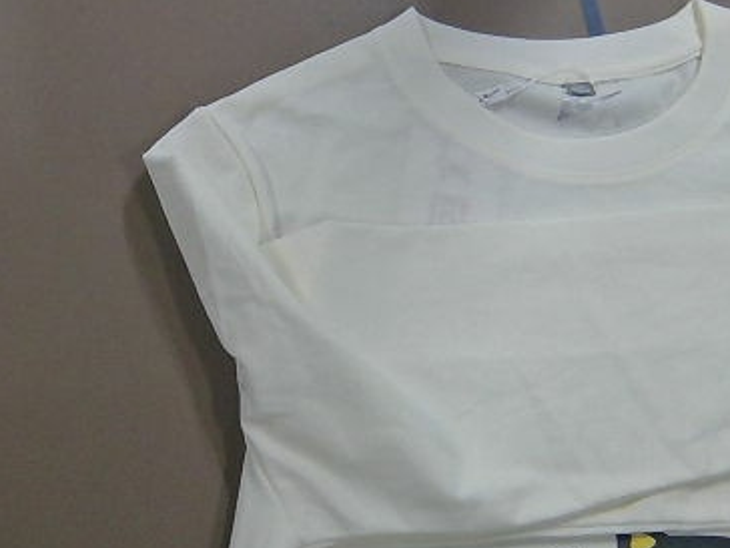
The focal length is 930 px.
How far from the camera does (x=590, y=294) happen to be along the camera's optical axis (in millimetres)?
466

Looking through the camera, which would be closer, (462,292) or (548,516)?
(548,516)

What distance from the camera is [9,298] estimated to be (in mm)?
408

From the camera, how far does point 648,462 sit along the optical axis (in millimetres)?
437

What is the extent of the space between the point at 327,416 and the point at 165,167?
0.140 metres

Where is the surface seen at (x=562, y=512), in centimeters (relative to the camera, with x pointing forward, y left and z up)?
(42.1, -8.7, -10.6)

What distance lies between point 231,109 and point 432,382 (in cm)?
16.8

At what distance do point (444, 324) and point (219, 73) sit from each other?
0.558ft

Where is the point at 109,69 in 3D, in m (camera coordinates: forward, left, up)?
(0.461, 0.128, 0.103)

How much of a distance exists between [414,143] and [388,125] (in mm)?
16

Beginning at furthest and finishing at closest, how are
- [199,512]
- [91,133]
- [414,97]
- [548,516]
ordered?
[414,97]
[91,133]
[548,516]
[199,512]

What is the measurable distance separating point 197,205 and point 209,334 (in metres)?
0.062

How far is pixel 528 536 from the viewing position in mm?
413

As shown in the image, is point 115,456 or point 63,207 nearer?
point 115,456

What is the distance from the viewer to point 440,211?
468 millimetres

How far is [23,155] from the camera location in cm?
43.5

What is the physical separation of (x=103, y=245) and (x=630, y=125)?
0.281m

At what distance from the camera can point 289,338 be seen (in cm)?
42.5

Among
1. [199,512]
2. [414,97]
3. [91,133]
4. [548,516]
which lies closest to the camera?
[199,512]

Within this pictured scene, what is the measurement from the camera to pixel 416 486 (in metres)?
0.412

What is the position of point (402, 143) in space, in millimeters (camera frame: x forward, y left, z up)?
(478, -18, 66)

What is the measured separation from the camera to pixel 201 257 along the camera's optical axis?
428 millimetres

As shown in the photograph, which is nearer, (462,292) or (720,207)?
(462,292)
